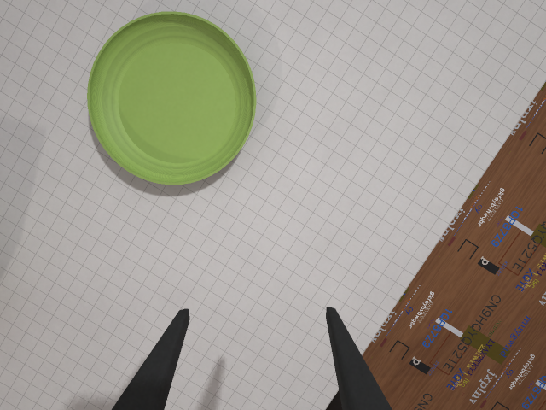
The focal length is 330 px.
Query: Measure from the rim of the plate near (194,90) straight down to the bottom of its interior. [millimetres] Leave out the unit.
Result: 17
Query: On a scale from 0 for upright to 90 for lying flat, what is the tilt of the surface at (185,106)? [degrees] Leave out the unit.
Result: 90
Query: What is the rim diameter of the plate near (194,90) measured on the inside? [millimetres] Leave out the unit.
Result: 153
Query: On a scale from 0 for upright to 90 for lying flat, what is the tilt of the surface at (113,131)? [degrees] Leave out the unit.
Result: 59
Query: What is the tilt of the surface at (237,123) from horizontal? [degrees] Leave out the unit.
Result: 27
